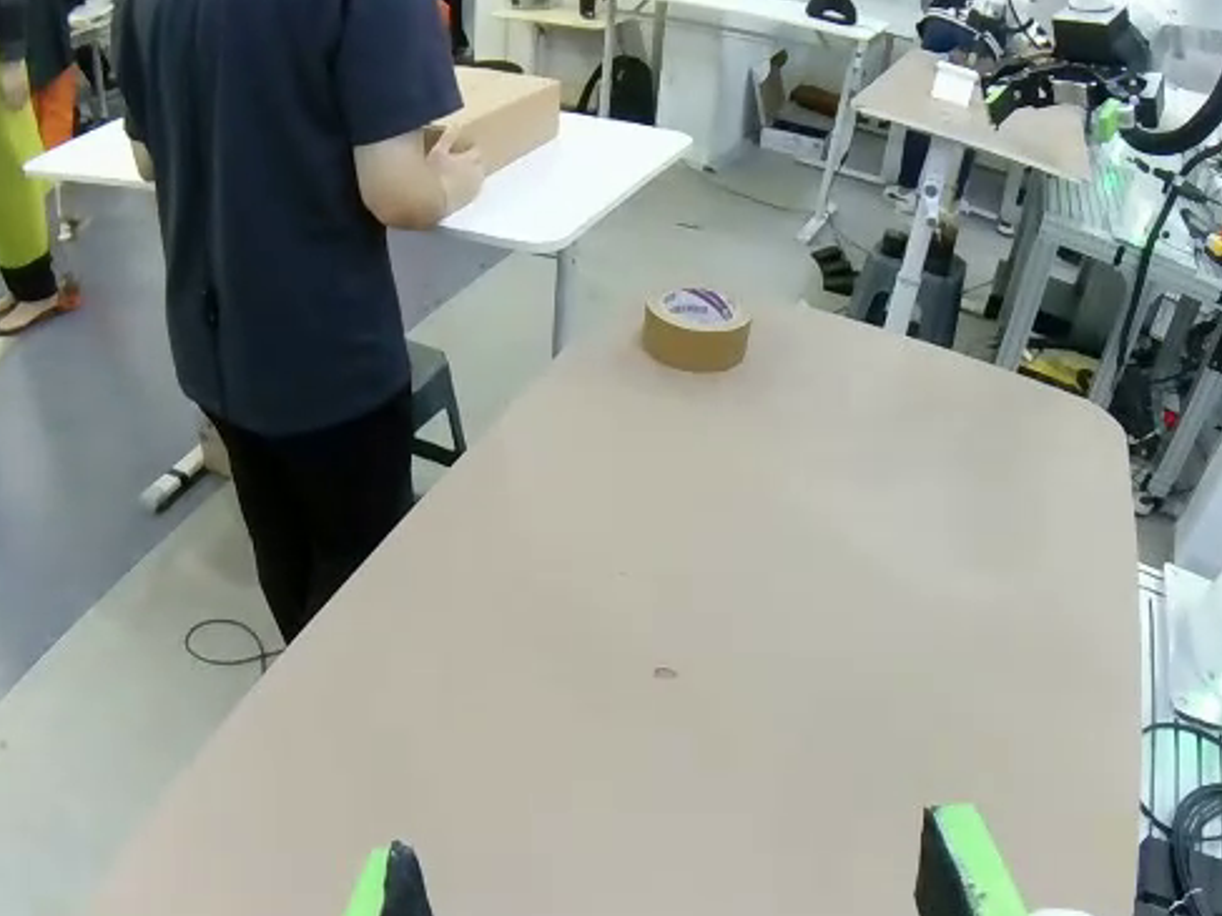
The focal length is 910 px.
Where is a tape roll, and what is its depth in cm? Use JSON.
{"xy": [693, 330], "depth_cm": 85.9}
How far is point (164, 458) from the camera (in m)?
2.108
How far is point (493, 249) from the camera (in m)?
3.021
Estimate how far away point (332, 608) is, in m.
0.633
